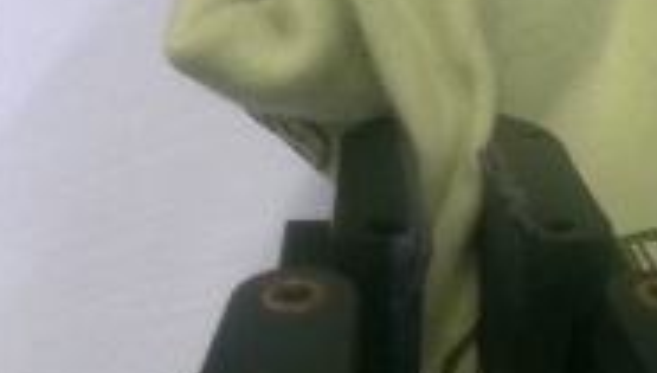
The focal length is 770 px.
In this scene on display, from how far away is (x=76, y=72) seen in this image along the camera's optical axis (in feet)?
0.676

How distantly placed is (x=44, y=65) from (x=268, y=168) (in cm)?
6.5

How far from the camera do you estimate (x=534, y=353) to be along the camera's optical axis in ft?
0.274

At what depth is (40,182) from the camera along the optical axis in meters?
0.200

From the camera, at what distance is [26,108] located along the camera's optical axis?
8.07 inches

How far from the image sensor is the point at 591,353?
0.266ft

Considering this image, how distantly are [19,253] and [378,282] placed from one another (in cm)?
13.9

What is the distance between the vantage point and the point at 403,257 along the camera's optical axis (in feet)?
0.271

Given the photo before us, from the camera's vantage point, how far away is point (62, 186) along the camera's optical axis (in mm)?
199

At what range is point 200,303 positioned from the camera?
0.189 metres

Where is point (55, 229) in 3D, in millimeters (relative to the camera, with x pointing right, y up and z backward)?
(-67, -11, -197)

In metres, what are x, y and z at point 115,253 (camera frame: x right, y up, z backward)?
(-0.052, -0.017, -0.194)

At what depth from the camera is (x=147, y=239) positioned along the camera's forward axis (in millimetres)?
194

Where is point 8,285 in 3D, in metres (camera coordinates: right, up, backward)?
(-0.078, -0.025, -0.194)

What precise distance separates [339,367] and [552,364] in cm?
2.9

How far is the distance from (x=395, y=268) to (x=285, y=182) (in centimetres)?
11.3
